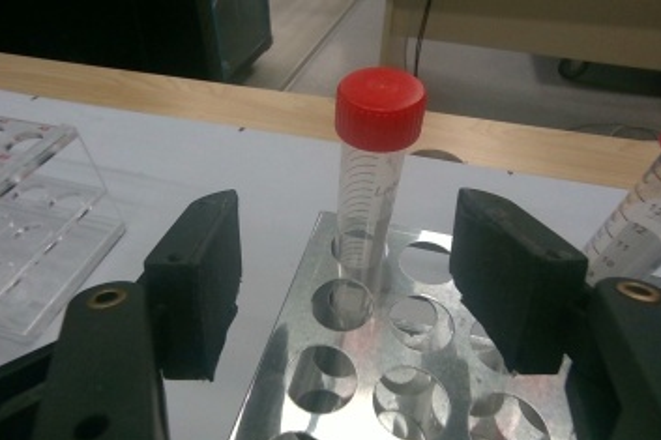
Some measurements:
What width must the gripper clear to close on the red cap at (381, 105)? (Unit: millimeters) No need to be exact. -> about 20 mm
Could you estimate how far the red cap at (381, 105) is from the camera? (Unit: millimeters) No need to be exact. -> about 89 mm
